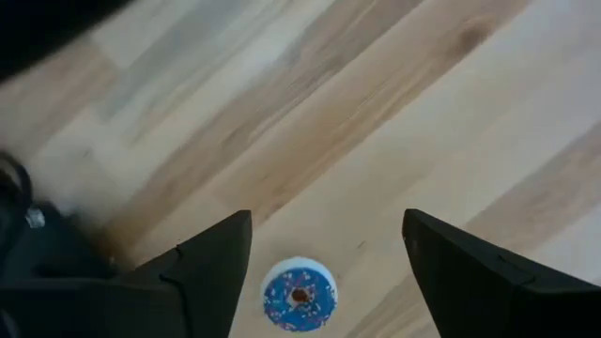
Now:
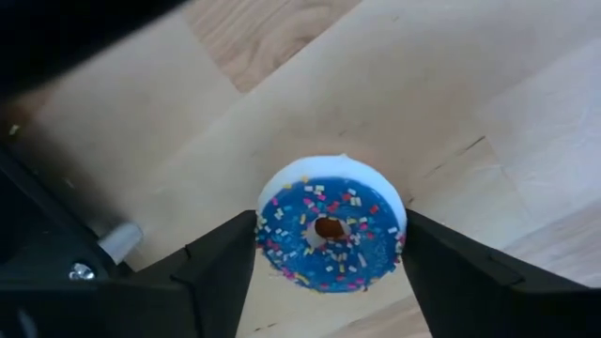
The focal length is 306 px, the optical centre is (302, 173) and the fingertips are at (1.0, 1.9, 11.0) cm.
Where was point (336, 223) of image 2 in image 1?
[302, 291]
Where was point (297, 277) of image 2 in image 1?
[287, 325]
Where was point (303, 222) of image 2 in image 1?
[286, 293]
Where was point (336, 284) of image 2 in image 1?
[309, 324]
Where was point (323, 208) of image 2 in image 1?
[294, 284]
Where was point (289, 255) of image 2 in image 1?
[282, 313]
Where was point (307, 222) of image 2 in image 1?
[287, 293]
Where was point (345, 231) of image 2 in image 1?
[307, 295]
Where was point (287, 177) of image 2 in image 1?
[276, 276]
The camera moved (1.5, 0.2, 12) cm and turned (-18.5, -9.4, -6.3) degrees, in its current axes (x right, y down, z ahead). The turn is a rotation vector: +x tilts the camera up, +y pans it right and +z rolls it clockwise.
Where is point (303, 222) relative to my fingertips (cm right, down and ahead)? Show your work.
Match in image 1: (286, 293)
Lens distortion: too large to triangulate
Estimated depth ≈ 9.7 cm
Right of the camera = (x − centre x) × depth / focal length = (303 − 302) × 9.7 / 306 = 0.0 cm
Down from the camera = (y − centre y) × depth / focal length = (222 − 173) × 9.7 / 306 = 1.6 cm
Offset = (right, down, depth) − fingertips = (0.0, 1.6, 9.7) − (1.0, 1.9, 11.0) = (-1.0, -0.3, -1.3) cm
Between the fingers? yes
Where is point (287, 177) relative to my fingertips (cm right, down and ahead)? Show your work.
Match in image 1: (276, 276)
Lens distortion: small, but the parallax is too slight for a reliable depth
Estimated depth ≈ 9.5 cm
Right of the camera = (x − centre x) × depth / focal length = (287 − 302) × 9.5 / 306 = -0.5 cm
Down from the camera = (y − centre y) × depth / focal length = (177 − 173) × 9.5 / 306 = 0.1 cm
Offset = (right, down, depth) − fingertips = (-0.5, 0.1, 9.5) − (1.0, 1.9, 11.0) = (-1.5, -1.8, -1.5) cm
Between the fingers? no
